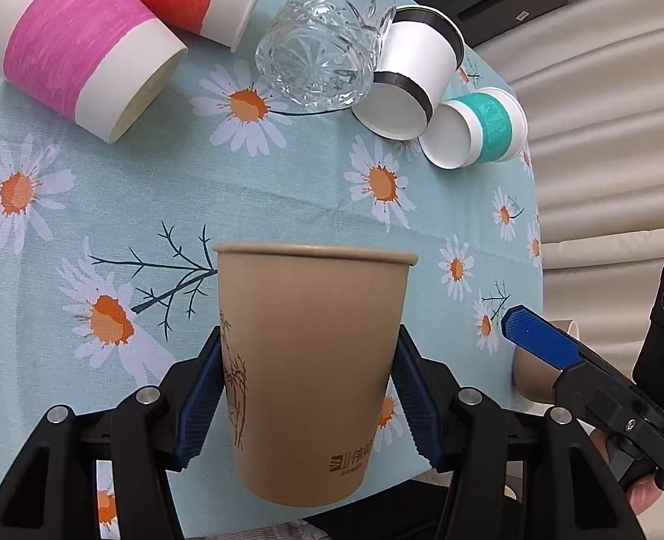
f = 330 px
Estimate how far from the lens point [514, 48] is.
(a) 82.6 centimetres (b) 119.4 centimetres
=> (a)
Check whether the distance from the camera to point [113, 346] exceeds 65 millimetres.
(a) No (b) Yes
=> (b)
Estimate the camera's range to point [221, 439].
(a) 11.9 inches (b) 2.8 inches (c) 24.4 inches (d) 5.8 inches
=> (d)
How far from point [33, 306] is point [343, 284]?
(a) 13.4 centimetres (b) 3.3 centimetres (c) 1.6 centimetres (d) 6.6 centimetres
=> (a)
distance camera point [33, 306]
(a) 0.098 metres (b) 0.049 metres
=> (a)
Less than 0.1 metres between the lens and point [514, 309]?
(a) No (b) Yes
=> (a)
